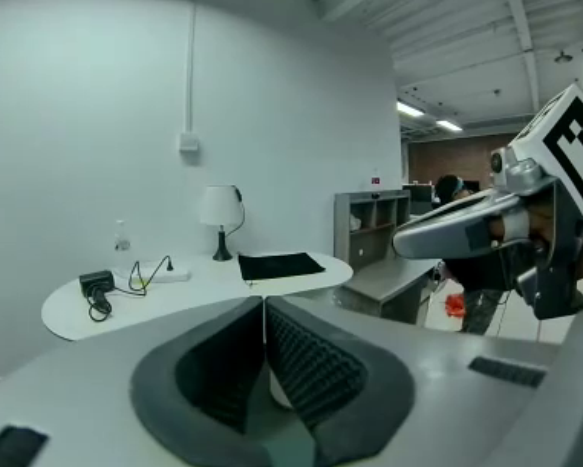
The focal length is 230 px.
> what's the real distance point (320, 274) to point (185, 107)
1.00 metres
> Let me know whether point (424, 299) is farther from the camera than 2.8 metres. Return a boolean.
False
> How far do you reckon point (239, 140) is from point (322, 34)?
1.11 metres
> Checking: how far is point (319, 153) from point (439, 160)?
5.34 metres
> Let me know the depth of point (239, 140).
1.14 metres
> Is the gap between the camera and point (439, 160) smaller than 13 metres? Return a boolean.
True
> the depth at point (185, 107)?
0.94 metres
